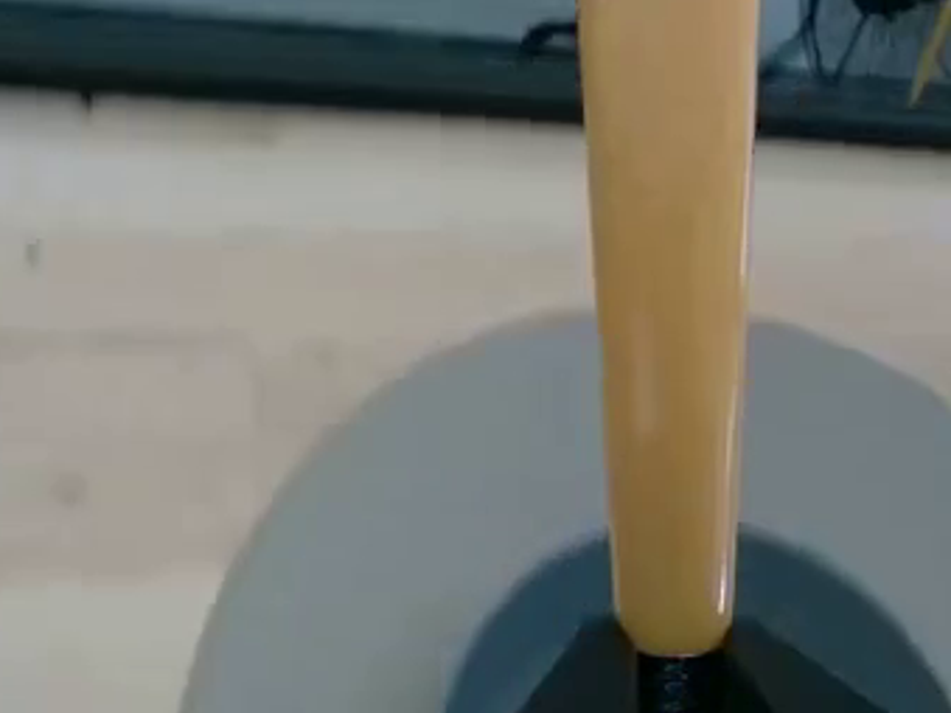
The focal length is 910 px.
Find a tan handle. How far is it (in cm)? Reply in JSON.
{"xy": [666, 21], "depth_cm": 8.8}
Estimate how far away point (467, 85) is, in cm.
41.3
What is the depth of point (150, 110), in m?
0.382
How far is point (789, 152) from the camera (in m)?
0.470
